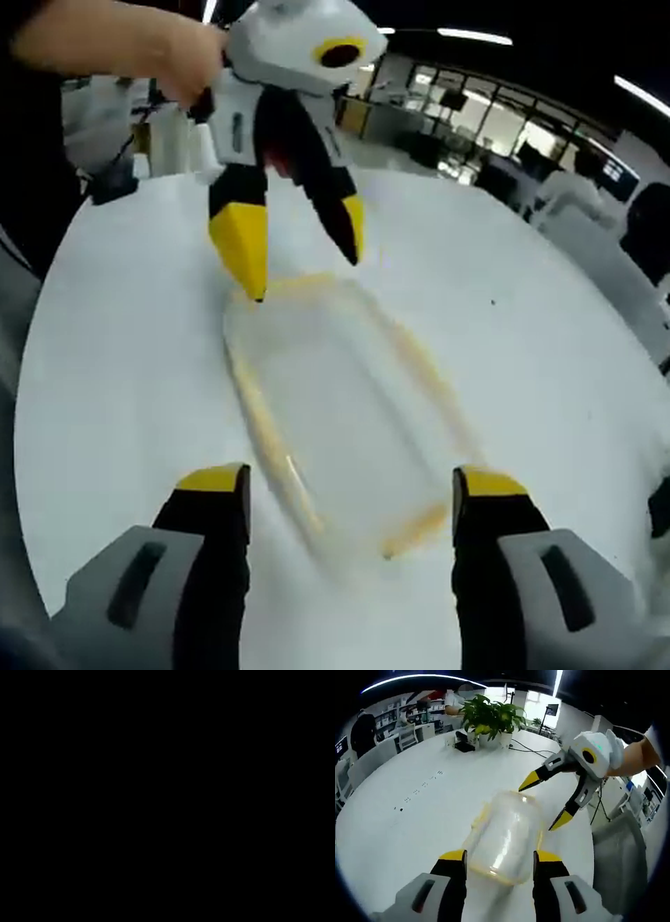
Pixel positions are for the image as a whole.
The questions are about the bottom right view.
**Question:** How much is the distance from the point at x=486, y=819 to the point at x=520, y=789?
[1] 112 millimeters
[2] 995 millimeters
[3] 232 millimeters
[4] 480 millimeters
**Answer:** 1

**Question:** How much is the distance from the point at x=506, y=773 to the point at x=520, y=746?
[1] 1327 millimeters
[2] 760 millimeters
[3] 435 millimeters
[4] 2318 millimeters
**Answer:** 3

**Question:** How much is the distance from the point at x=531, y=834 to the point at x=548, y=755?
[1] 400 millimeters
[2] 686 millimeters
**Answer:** 2

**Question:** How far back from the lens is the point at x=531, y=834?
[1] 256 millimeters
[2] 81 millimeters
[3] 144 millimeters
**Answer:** 1

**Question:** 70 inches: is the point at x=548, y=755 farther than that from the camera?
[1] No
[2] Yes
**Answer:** 1

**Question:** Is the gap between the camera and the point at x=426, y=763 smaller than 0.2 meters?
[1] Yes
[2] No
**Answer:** 2

